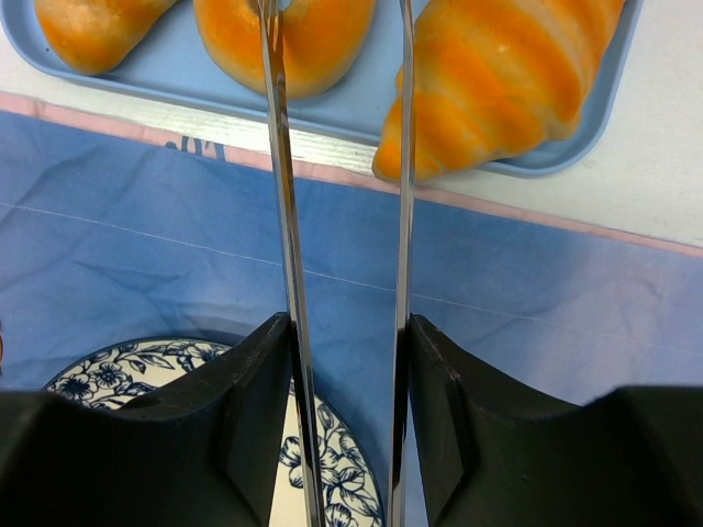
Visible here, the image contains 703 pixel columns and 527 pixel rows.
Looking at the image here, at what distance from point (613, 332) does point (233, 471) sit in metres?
0.214

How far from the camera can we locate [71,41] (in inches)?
7.77

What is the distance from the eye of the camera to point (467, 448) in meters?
0.069

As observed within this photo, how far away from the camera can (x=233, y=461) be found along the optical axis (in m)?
0.080

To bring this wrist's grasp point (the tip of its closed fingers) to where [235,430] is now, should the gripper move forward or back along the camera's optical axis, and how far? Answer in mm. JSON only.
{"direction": "back", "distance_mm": 67}

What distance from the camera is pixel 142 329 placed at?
24.1 cm

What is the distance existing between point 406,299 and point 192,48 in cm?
16.9

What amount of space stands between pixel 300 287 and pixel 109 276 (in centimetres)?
10.8

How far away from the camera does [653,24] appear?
204 millimetres

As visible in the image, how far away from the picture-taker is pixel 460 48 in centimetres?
16.7

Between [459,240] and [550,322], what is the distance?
6.4cm

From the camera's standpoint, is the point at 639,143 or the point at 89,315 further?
the point at 89,315

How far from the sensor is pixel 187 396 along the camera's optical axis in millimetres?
78

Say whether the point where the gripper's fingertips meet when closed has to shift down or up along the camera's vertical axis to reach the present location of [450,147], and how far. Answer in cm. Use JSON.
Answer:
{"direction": "up", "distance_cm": 6.8}

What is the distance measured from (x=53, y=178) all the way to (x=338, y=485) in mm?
230

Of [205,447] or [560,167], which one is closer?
[205,447]

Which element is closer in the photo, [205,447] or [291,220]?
[205,447]

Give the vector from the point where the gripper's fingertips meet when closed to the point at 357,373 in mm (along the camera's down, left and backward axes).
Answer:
(40, -5, -85)

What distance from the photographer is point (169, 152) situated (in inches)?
8.98

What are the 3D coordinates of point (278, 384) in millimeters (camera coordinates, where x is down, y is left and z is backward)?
(36, 20, -125)

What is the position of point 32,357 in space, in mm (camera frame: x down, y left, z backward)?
(56, 183, -249)

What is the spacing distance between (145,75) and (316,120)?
0.093m

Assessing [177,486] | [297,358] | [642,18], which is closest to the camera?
[177,486]

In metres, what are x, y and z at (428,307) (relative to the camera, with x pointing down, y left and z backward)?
(0.024, -0.043, -0.228)

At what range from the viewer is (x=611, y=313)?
0.728 ft

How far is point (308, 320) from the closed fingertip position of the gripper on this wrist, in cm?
8.7

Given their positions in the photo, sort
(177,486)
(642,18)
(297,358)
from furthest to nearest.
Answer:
(642,18)
(297,358)
(177,486)
